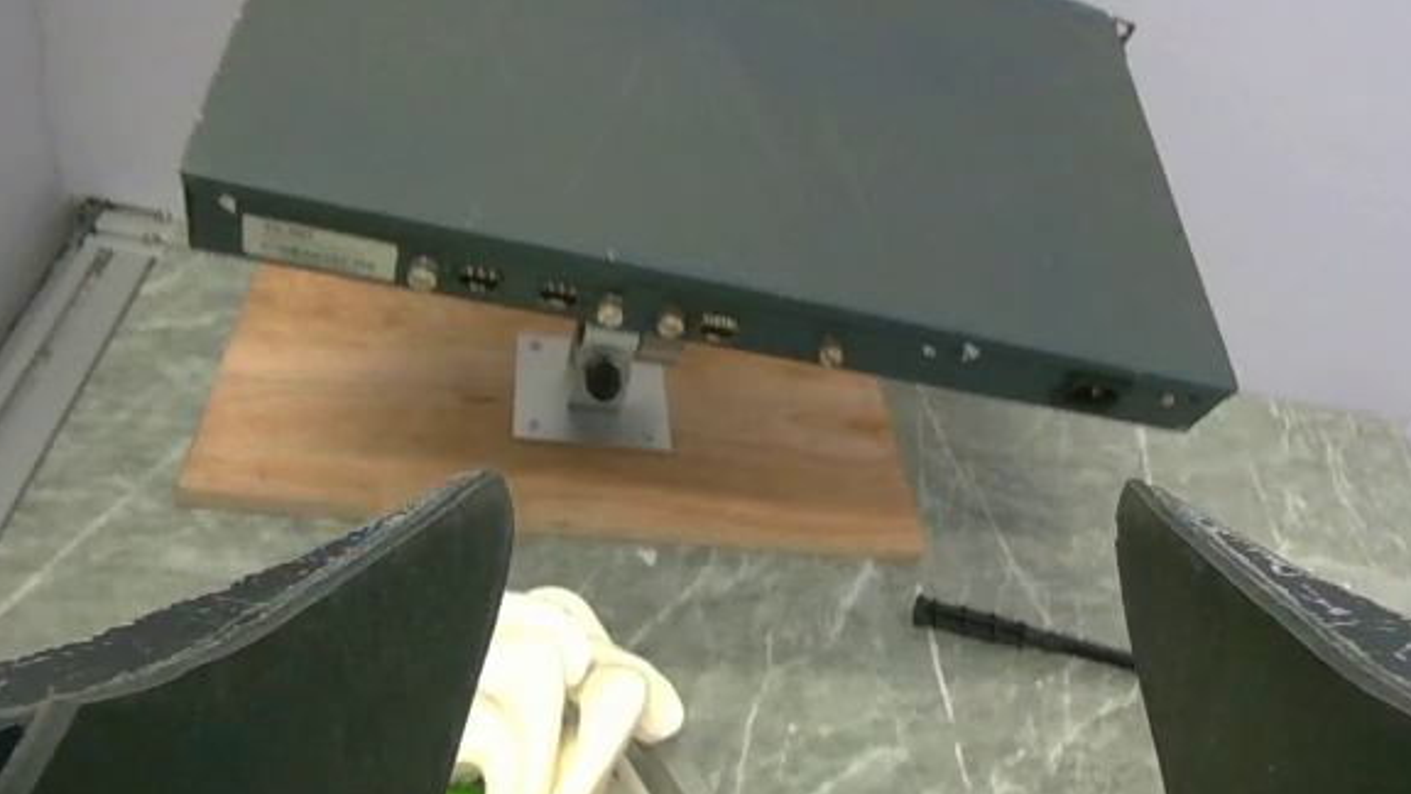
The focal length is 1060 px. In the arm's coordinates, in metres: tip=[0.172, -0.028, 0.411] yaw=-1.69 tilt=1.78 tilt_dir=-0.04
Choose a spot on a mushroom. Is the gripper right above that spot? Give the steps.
Mushroom: pixel (554, 714)
Spot straight below the gripper: below the picture
Offset right in the picture ≈ -0.019 m
Offset up in the picture ≈ 0.128 m
Picture right, in the arm's axes = (cos(yaw), sin(yaw)) = (cos(-1.69), sin(-1.69)) = (-0.119, -0.993)
Picture up, in the arm's axes = (-sin(yaw), cos(yaw)) = (0.993, -0.119)
Move = offset right * picture right + offset up * picture up = -0.019 * (-0.119, -0.993) + 0.128 * (0.993, -0.119) = (0.129, 0.004) m
Target = tip + move = (0.172, -0.028) + (0.129, 0.004) = (0.301, -0.024) m
Distance to move = sqrt(0.129^2 + 0.004^2) = 0.129 m
Lined up (within 0.02 m)? 0.129 >= 0.02, so no
